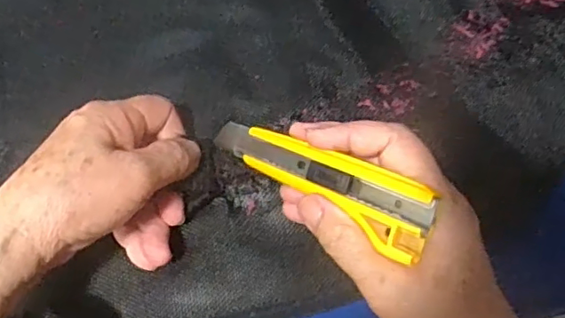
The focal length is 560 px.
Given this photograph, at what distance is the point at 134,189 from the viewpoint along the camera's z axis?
0.29m

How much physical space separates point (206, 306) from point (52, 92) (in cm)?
18.2

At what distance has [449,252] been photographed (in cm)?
27.7

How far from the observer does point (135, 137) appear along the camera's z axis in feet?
1.06

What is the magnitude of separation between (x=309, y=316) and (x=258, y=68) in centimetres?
17.4

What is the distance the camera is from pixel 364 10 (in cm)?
41.5

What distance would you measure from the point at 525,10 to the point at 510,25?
0.059 feet

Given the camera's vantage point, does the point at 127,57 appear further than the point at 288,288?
Yes

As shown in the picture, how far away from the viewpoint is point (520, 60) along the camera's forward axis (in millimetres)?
392

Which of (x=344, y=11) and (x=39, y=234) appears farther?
(x=344, y=11)

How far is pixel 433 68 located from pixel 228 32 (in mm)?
149

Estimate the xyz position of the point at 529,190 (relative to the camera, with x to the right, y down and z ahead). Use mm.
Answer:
(162, 21, 368)

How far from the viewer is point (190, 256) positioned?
349mm

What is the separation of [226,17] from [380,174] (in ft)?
0.64

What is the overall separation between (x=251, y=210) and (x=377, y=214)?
9.7 centimetres

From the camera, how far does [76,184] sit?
0.910 feet

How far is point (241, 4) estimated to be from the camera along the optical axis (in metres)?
0.42

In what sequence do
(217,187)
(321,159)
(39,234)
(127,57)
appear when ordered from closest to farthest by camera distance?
(39,234) → (321,159) → (217,187) → (127,57)

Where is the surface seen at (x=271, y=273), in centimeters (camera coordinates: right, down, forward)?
(-0.7, 7.0, 34.2)

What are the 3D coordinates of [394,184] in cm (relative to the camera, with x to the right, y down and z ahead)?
(5.7, 1.3, 28.4)

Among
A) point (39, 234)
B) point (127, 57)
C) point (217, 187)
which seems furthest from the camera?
point (127, 57)

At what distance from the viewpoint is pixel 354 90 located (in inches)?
14.91

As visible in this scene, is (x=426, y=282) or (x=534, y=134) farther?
(x=534, y=134)
